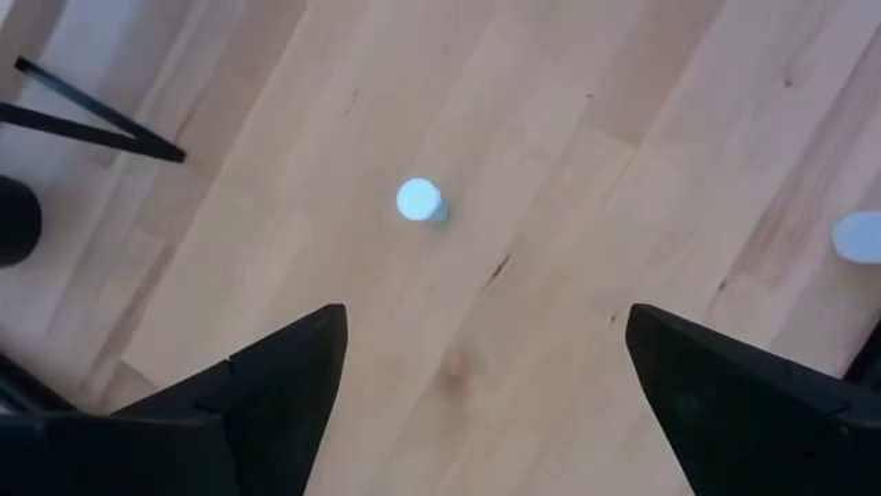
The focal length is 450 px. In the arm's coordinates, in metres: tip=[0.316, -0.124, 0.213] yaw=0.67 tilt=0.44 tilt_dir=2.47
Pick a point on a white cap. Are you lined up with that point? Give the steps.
White cap: at (420, 200)
Where the gripper would land: (492, 302)
Error right in the image ~ -0.043 m
Error up in the image ~ 0.066 m
Image right, in the arm's axes = (cos(yaw), sin(yaw)) = (cos(0.67), sin(0.67)) = (0.784, 0.621)
Image up, in the arm's axes = (-sin(yaw), cos(yaw)) = (-0.621, 0.784)
Move = error right * image right + error up * image up = -0.043 * (0.784, 0.621) + 0.066 * (-0.621, 0.784) = (-0.075, 0.025) m
Target = tip + move = (0.316, -0.124) + (-0.075, 0.025) = (0.241, -0.099) m
Length of the move = sqrt((-0.075)**2 + 0.025**2) = 0.079 m
Lined up (within 0.02 m)? 0.079 >= 0.02, so no
